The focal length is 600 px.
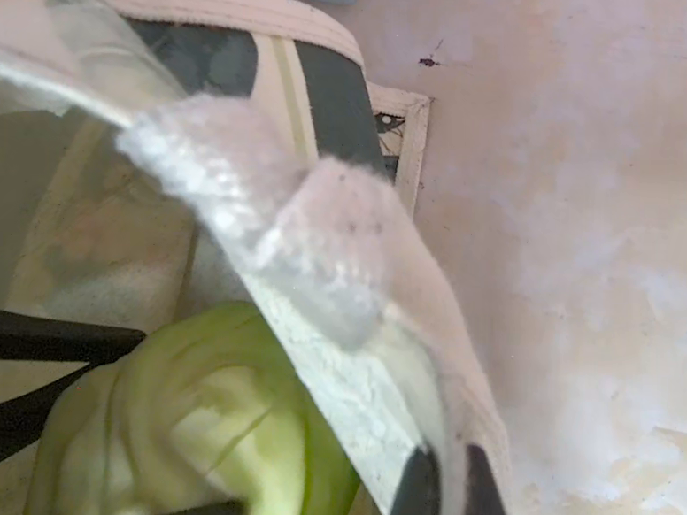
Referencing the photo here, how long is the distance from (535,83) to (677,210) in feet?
0.28

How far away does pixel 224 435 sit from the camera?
0.17 meters

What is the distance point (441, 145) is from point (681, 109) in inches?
4.39

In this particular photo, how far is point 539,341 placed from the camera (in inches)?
10.18

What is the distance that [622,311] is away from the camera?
0.803ft

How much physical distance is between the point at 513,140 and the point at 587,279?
2.67 inches

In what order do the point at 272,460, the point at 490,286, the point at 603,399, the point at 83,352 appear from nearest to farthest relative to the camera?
1. the point at 272,460
2. the point at 83,352
3. the point at 603,399
4. the point at 490,286

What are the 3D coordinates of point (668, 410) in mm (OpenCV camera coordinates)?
(133, 58, 237)

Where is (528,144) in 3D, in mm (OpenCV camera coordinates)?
(87, -49, 264)

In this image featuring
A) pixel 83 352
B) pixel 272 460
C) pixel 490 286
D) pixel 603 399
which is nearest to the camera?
pixel 272 460

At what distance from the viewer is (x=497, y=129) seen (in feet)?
0.89

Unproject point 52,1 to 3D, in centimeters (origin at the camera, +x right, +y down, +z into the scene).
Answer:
(-4.1, -3.5, 8.8)

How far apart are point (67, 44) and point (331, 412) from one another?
6.9 centimetres

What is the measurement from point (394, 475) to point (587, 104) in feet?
0.68

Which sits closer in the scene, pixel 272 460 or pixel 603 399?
pixel 272 460

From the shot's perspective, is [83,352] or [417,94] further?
[417,94]

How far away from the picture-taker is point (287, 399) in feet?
0.59

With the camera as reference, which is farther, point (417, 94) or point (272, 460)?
point (417, 94)

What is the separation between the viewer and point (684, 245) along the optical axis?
236 millimetres

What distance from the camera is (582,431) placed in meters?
0.25

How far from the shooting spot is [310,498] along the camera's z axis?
0.18 metres

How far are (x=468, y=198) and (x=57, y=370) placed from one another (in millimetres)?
170

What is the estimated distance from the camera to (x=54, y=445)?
0.620 feet
